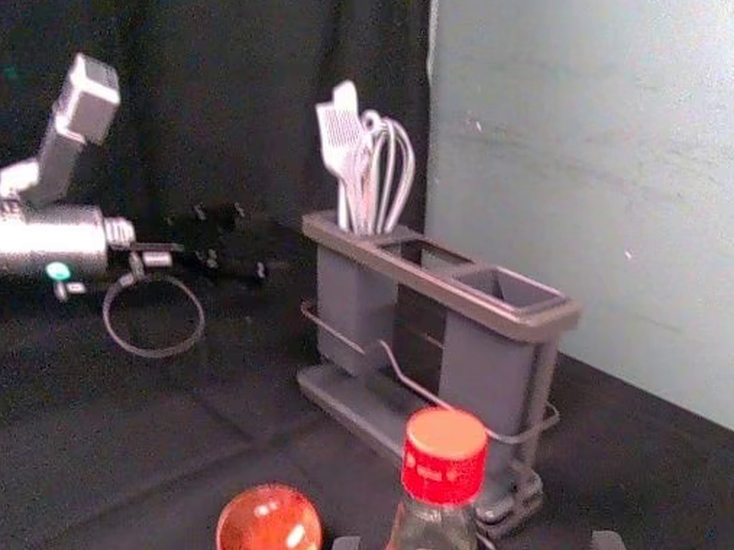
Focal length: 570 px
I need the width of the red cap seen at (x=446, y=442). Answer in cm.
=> 2.8 centimetres.
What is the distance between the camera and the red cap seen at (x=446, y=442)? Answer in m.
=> 0.194 metres.
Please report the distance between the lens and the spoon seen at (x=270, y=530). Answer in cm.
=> 36.1 centimetres.
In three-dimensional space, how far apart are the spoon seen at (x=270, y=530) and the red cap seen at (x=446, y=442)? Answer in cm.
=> 21.7 centimetres.
